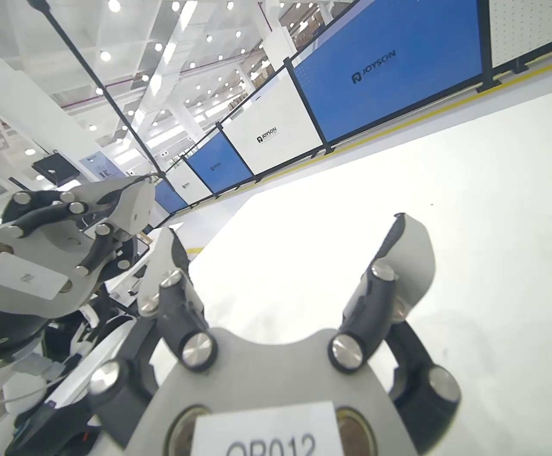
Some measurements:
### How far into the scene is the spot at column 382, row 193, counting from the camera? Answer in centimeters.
Maybe 33.4 cm.

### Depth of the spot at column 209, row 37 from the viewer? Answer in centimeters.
The camera is 405.7 cm from the spot at column 209, row 37.

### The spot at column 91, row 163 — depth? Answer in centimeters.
Roughly 251.1 cm.

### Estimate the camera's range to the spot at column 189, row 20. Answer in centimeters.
Somewhere near 328.7 cm.

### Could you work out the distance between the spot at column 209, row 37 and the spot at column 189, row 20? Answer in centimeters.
approx 87.1 cm

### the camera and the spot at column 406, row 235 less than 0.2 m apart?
yes

